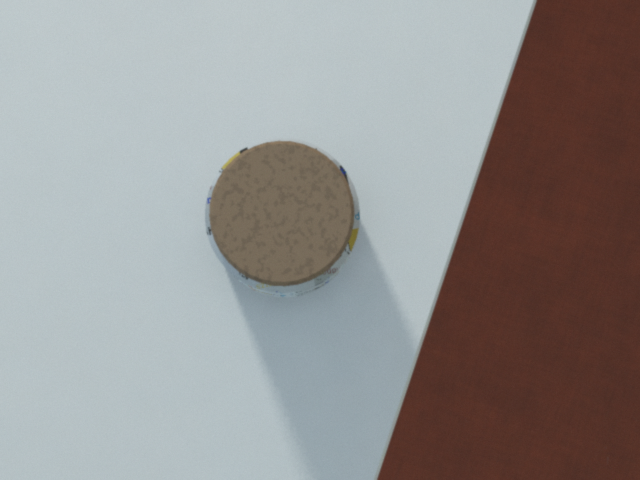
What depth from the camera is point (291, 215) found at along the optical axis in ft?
3.365

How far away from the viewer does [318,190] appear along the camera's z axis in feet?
3.368

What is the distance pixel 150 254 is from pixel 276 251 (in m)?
0.138

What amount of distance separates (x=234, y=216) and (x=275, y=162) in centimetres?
3.7

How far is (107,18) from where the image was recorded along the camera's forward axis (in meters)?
1.146

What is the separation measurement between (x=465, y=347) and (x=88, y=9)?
922 mm

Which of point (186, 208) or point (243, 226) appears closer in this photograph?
point (243, 226)

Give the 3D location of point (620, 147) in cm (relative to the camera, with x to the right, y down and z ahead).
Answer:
(32.0, -9.9, 199.5)

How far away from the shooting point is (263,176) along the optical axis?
1.027 metres

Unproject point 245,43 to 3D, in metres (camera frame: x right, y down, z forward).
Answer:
(-0.046, -0.120, 1.146)

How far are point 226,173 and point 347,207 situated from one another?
0.226ft

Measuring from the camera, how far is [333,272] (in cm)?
104.3

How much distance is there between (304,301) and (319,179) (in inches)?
5.15

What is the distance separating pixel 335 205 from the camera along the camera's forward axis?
1.026 meters

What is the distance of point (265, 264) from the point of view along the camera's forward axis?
3.360ft

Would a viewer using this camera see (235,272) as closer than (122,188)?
Yes

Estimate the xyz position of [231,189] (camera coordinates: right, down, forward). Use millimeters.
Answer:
(-49, -28, 1026)

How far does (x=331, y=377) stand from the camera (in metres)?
1.134

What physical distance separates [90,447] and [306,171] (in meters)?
0.234

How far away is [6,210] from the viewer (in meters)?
1.139

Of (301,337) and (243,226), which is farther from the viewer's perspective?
(301,337)
